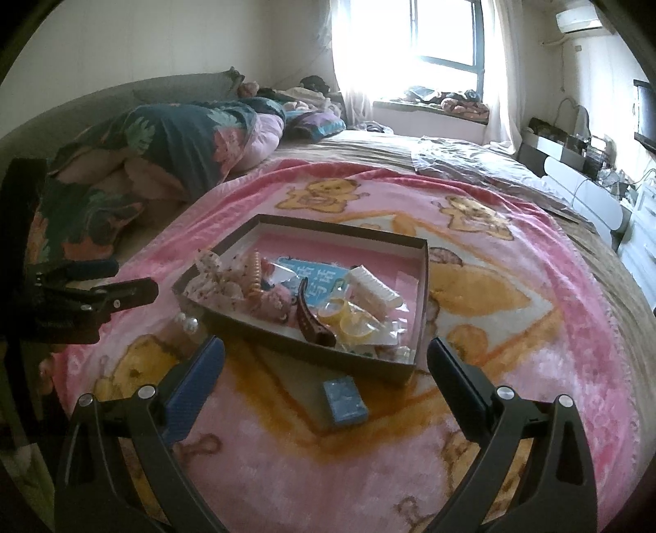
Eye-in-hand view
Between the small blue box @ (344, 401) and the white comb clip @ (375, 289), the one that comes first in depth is the small blue box.
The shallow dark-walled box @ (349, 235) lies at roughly forty-one centimetres from the camera.
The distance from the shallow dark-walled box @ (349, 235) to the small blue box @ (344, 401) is twenty-seven centimetres.
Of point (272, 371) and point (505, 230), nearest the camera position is point (272, 371).
